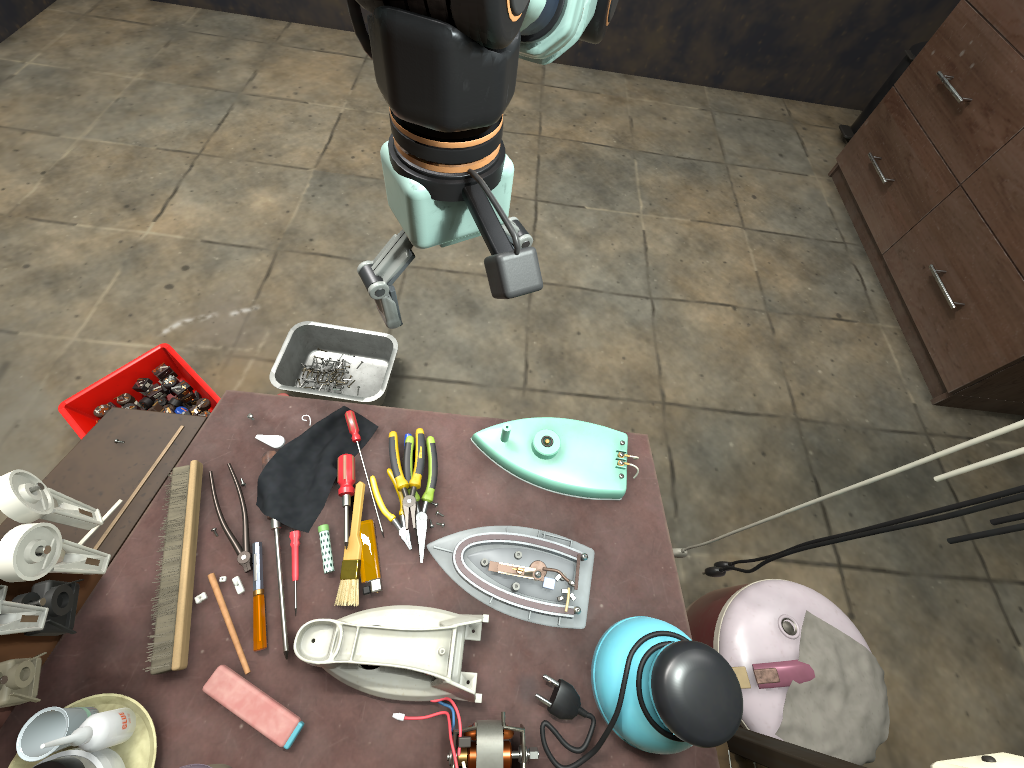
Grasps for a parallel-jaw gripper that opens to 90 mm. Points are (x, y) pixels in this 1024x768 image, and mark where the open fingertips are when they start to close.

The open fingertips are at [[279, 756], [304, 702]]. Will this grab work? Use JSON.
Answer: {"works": false, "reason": "off_balance"}

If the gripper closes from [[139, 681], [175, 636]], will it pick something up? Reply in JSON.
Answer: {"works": false, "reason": "misses"}

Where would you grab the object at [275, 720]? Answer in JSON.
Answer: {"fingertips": [[211, 722], [266, 663]]}

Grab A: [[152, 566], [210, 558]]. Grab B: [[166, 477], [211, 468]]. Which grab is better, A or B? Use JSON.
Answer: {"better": "A", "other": "off_balance"}

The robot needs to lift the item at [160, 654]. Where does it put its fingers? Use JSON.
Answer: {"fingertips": [[157, 563], [206, 552]]}

